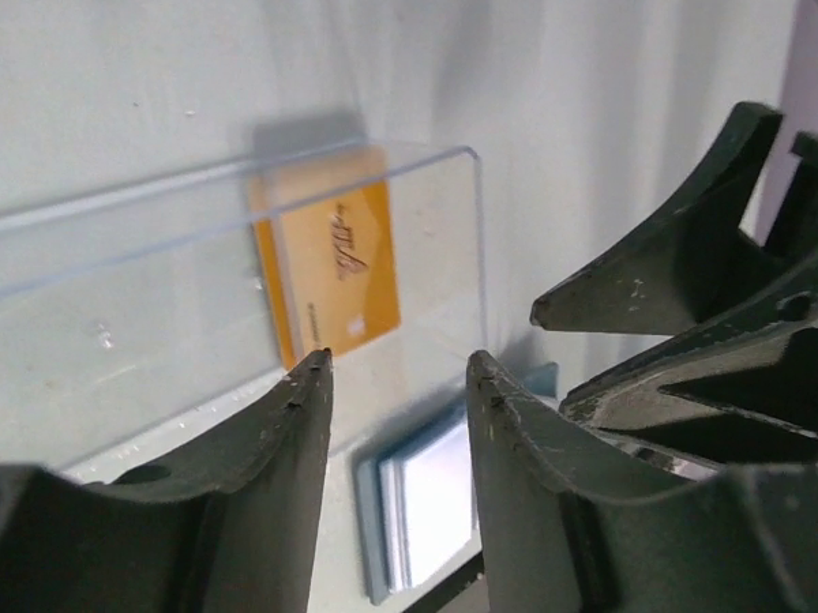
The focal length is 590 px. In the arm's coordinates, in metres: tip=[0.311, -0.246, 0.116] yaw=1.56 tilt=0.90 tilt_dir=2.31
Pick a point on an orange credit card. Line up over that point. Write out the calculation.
Orange credit card: pixel (322, 241)
Going straight down, the gripper lands at: (213, 275)
Error right in the image ≈ 0.049 m
Error up in the image ≈ 0.006 m
Image right, in the arm's axes = (cos(yaw), sin(yaw)) = (cos(1.56), sin(1.56)) = (0.011, 1.000)
Image up, in the arm's axes = (-sin(yaw), cos(yaw)) = (-1.000, 0.011)
Move = error right × image right + error up × image up = 0.049 × (0.011, 1.000) + 0.006 × (-1.000, 0.011) = (-0.005, 0.049) m
New position = tip + move = (0.311, -0.246) + (-0.005, 0.049) = (0.306, -0.197) m
Distance to move = √((-0.005)² + 0.049²) = 0.049 m
Already lined up (within 0.02 m)? 0.049 ≥ 0.02, so no
